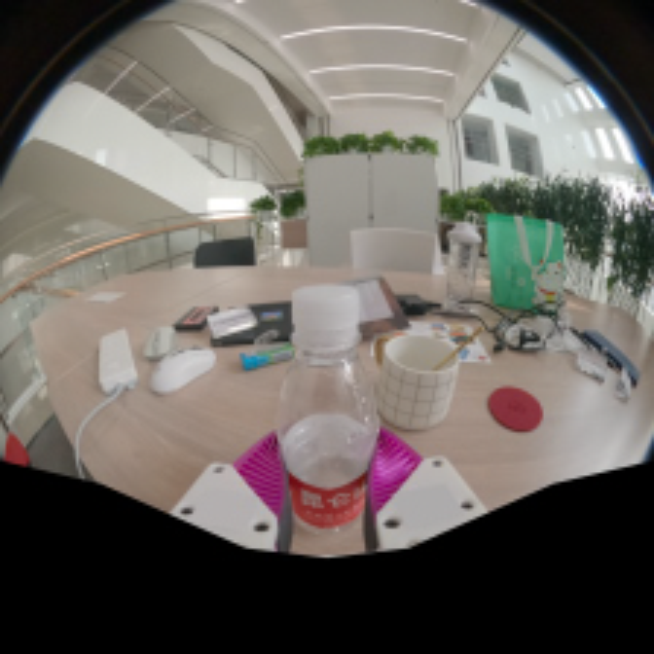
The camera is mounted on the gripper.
**Question:** Based on this photo, what's the distance between the green container at x=521, y=264 and the mouse at x=185, y=369?
**Answer:** 76.5 cm

**Question:** depth of the mouse at x=185, y=369
**Answer:** 32.6 cm

**Question:** How far is the cream mug at x=418, y=378 located from the round wooden table at x=176, y=439?
**Answer:** 27.1 cm

**Question:** The round wooden table at x=176, y=439 — depth?
**Answer:** 23.2 cm

**Question:** I want to know how far the red coaster at x=518, y=407 is from the camera.
**Answer:** 25.0 cm

**Question:** What's the front-to-back distance from the cream mug at x=418, y=378 to the dark notebook at x=272, y=319, relative to the camera?
**Answer:** 30.3 cm

**Question:** If you measured from the camera, would the surface at x=202, y=138 or the surface at x=240, y=179 be closer?
**Answer:** The surface at x=202, y=138

